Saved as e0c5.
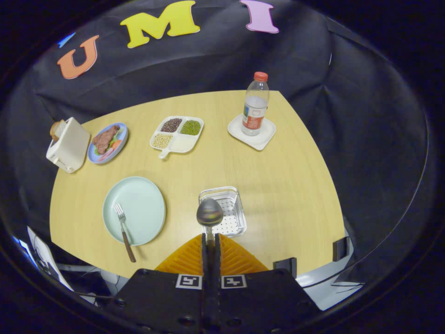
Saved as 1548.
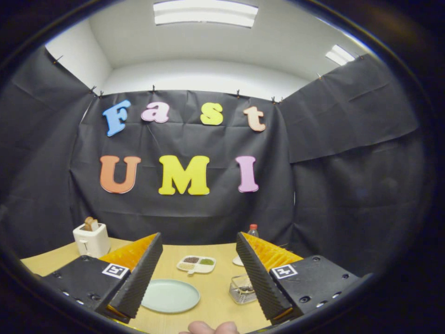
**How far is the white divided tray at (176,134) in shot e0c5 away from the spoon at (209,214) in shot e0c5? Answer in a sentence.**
The 3D distance between the white divided tray at (176,134) in shot e0c5 and the spoon at (209,214) in shot e0c5 comes to 360 mm.

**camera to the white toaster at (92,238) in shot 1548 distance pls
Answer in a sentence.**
The range from the camera to the white toaster at (92,238) in shot 1548 is 340 mm.

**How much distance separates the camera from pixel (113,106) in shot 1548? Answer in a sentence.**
The z-distance from the camera to pixel (113,106) in shot 1548 is 1010 mm.

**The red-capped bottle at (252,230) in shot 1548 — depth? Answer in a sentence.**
The picture puts the red-capped bottle at (252,230) in shot 1548 at a depth of 560 mm.

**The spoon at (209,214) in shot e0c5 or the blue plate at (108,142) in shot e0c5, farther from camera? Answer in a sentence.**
Of the spoon at (209,214) in shot e0c5 and the blue plate at (108,142) in shot e0c5, the one sitting further away is the blue plate.

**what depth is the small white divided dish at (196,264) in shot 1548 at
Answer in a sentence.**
The distance from the camera to the small white divided dish at (196,264) in shot 1548 is 508 mm.

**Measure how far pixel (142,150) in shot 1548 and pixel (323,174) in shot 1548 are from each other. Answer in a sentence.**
The distance separating pixel (142,150) in shot 1548 and pixel (323,174) in shot 1548 is roughly 1357 mm.

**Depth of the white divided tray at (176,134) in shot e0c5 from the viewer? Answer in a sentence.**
The distance between the camera and the white divided tray at (176,134) in shot e0c5 comes out to 447 mm.

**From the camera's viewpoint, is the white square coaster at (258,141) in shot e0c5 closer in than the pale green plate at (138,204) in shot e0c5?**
No

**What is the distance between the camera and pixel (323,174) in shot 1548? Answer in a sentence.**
The distance between the lens and pixel (323,174) in shot 1548 is 910 mm.

